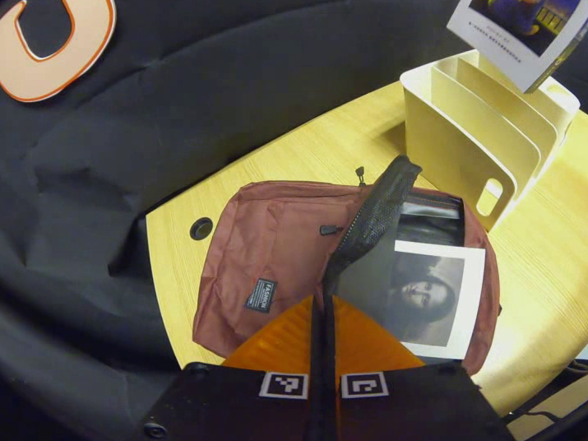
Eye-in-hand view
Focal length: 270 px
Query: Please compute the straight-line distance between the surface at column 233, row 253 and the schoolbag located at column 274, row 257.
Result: Approximately 0.06 metres.
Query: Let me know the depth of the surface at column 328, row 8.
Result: Approximately 0.31 metres.
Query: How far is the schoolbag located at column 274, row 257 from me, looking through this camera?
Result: Approximately 0.35 metres.
